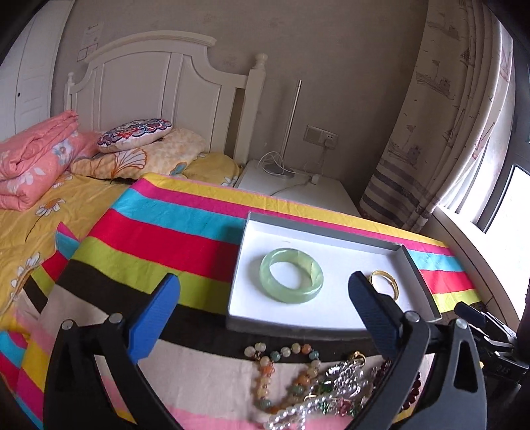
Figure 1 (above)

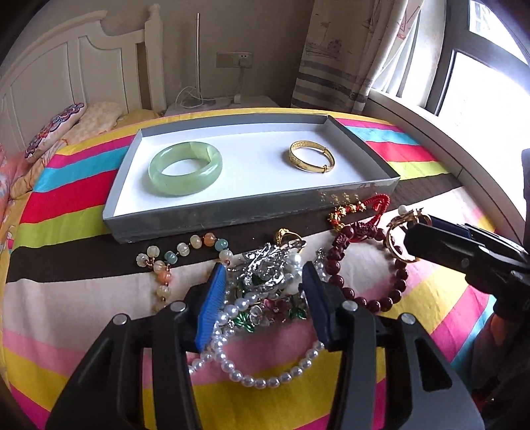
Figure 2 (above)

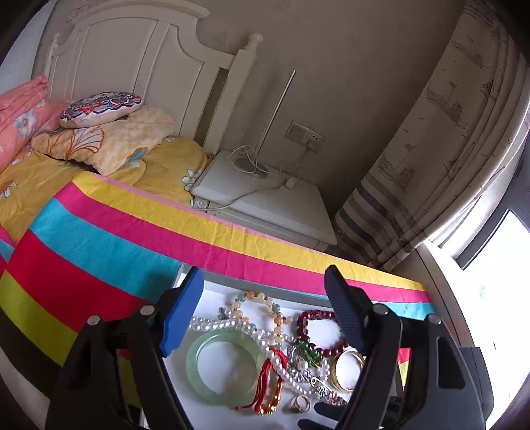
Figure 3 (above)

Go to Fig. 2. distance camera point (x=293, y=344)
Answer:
~10.8 centimeters
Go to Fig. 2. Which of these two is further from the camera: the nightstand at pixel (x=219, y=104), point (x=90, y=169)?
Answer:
the nightstand at pixel (x=219, y=104)
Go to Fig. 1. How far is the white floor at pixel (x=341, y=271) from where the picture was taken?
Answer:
~27.4 centimeters
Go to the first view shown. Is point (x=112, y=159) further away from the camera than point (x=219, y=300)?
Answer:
yes
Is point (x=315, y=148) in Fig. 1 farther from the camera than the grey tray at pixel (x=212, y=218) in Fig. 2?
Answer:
yes
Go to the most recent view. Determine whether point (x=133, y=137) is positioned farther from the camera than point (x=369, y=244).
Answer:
no
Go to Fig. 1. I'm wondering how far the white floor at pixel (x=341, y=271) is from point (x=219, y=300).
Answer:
~17.5 centimeters
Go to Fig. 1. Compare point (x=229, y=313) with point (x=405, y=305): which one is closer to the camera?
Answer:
point (x=229, y=313)
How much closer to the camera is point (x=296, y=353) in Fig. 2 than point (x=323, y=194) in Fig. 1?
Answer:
75.6 centimeters
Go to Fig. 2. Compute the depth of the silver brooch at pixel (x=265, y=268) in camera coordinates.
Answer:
~13.0 centimeters
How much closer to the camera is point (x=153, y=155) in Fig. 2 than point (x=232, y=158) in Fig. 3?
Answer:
63.6 centimeters
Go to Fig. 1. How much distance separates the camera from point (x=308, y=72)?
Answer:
~79.6 centimeters
